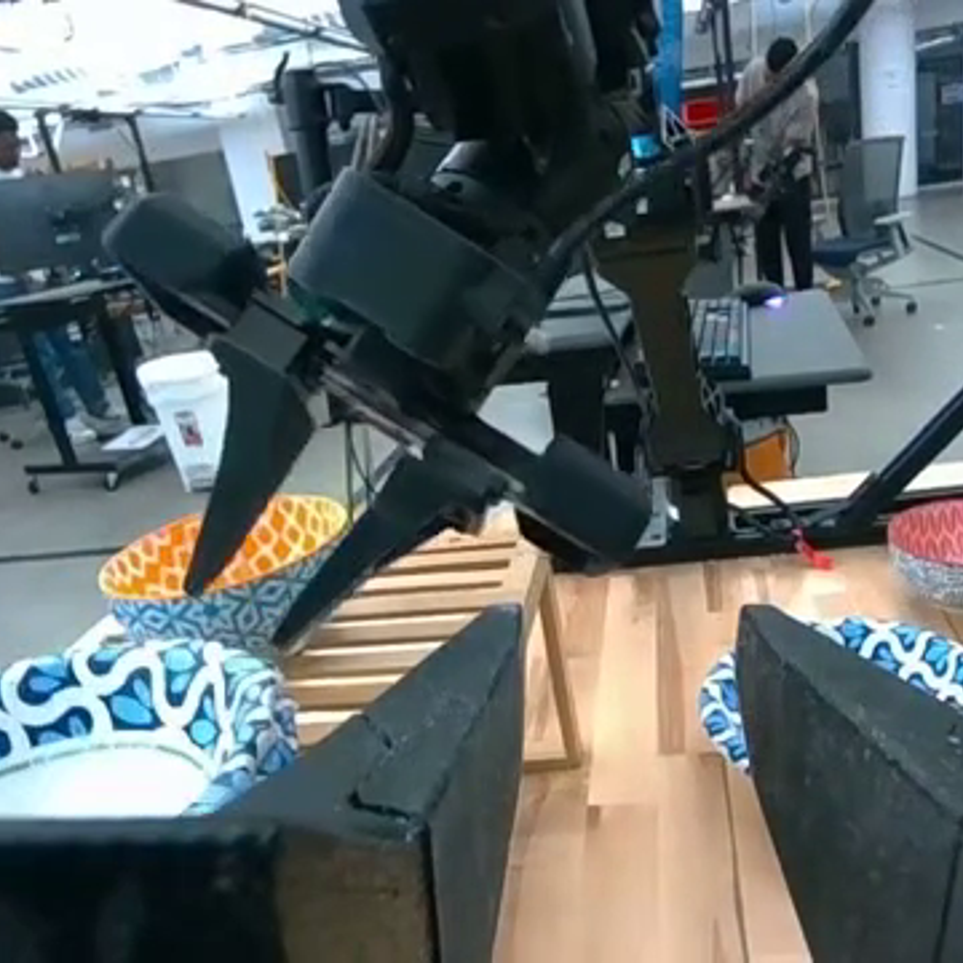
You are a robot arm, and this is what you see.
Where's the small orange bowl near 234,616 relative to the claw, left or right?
Left.
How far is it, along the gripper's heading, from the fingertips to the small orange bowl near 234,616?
Roughly 9.4 inches.
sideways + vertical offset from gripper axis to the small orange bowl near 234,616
Left 5.9 inches, down 4.9 inches.
